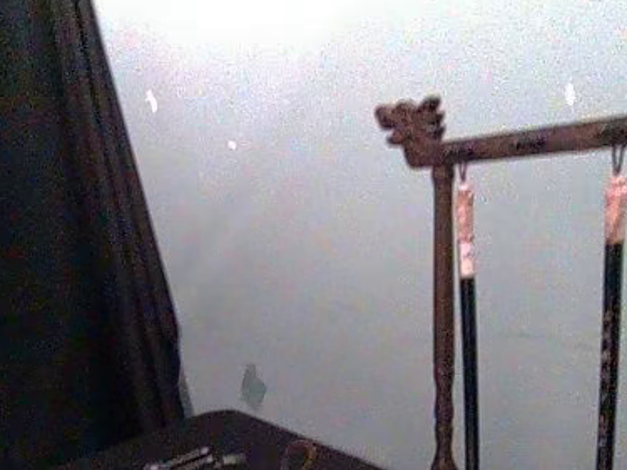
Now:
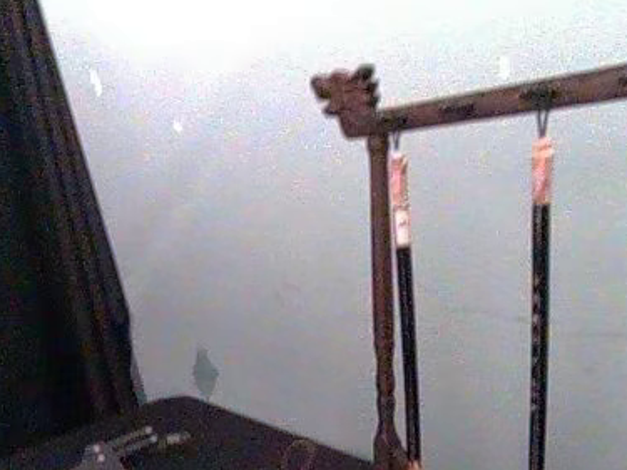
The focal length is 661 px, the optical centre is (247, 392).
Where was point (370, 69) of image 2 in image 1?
[436, 100]
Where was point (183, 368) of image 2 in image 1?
[232, 382]
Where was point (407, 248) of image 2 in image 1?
[471, 279]
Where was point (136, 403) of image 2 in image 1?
[183, 416]
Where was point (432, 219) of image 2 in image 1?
[498, 247]
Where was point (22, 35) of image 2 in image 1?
[82, 54]
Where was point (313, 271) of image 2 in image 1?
[367, 291]
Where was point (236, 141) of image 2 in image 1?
[292, 160]
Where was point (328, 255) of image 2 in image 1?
[383, 275]
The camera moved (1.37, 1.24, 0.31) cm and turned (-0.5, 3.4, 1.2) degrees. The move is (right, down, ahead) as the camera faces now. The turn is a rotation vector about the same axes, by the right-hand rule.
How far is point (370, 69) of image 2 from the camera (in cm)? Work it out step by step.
Match in image 1: (436, 100)
Lens distortion: small
Corrected for the turn = (436, 100) rotated by (0.5, -3.4, -1.2) degrees = (389, 94)
Shift in y = 94 - 69 = 25 px
Pixels from centre = 94 - 392 = -298 px
Depth = (focal length * move down - pixels from centre * move ahead) / shift = (661 * 1.24 - (-298) * 0.31) / 25 = (819.64 - (-92.38)) / 25 = 912.02 / 25 = 36.5 cm
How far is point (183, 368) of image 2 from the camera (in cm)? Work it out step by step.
Match in image 1: (232, 382)
Lens distortion: small
Corrected for the turn = (232, 382) rotated by (0.5, -3.4, -1.2) degrees = (192, 377)
Shift in x = 192 - 183 = 9 px, too small to triangulate
Estimated depth ~ 97.7 cm
